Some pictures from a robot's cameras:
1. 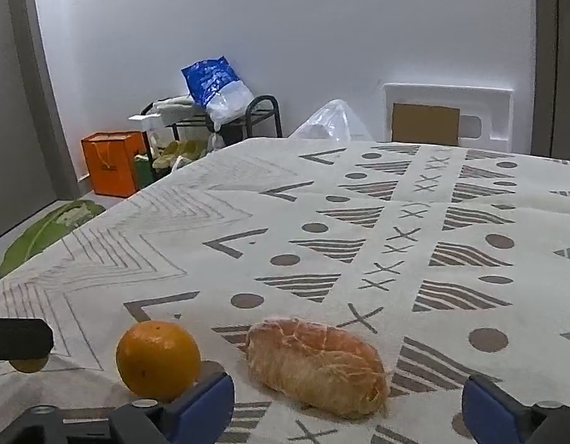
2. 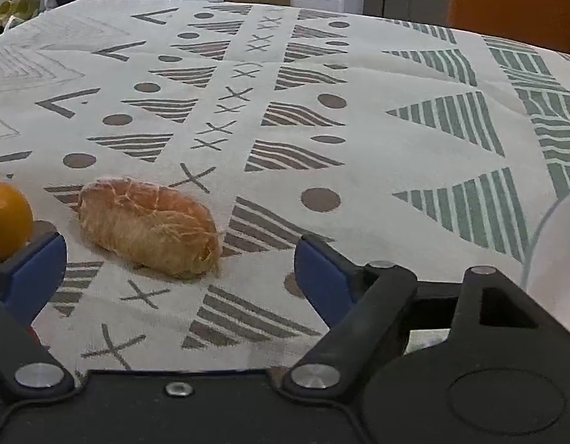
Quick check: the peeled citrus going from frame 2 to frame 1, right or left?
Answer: Right.
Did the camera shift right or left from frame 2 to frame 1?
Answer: Left.
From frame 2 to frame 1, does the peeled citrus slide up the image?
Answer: No.
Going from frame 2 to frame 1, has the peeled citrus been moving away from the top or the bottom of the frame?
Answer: The top.
